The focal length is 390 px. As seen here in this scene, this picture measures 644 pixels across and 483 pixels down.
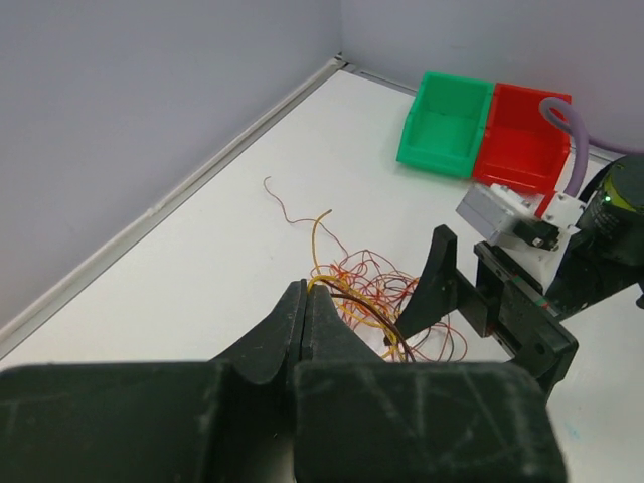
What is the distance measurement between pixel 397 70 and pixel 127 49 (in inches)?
21.99

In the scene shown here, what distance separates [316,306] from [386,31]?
0.840 m

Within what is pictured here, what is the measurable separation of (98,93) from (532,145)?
68.2 cm

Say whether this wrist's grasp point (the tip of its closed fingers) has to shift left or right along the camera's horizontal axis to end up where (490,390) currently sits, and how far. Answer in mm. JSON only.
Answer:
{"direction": "right", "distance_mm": 19}

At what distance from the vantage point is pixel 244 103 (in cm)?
72.7

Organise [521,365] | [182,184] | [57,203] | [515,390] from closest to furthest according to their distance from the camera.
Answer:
[515,390] < [521,365] < [57,203] < [182,184]

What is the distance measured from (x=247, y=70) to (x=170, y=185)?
24.3 cm

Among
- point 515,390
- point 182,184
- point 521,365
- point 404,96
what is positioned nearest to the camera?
point 515,390

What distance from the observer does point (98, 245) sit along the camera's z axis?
0.612 metres

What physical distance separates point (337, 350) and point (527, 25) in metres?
0.764

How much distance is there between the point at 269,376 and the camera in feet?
0.209

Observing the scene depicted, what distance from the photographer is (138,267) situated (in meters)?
0.588

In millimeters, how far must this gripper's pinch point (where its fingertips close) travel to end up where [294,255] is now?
439

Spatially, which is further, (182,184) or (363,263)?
(182,184)

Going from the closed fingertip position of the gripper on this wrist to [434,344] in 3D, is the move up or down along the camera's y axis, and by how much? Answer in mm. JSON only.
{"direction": "down", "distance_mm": 107}

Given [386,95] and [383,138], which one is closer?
[383,138]

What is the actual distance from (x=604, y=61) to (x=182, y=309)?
75.2cm

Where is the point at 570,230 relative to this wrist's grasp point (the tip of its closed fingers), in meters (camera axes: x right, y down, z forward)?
(0.161, -0.026, 0.097)

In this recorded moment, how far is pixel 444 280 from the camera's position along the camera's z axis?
34.2 cm

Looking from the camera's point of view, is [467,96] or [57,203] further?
[467,96]

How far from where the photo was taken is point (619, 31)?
1.919 feet

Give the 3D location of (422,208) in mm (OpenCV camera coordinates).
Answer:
(154, -61, 623)

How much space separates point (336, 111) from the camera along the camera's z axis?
0.776 m

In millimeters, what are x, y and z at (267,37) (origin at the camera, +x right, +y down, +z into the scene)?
(-103, -372, 695)

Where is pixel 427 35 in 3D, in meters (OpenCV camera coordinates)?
(0.199, -0.413, 0.762)

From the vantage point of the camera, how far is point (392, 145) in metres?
0.710

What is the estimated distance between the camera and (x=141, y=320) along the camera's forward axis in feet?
1.766
